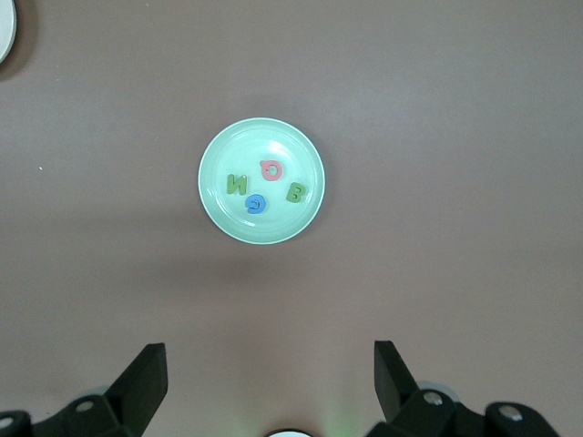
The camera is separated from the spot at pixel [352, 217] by 58 cm.
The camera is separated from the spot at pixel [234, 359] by 64 cm.
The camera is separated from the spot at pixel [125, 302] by 62 cm.
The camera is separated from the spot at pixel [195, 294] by 61 cm.
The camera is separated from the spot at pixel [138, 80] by 55 cm.
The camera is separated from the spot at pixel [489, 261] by 60 cm.
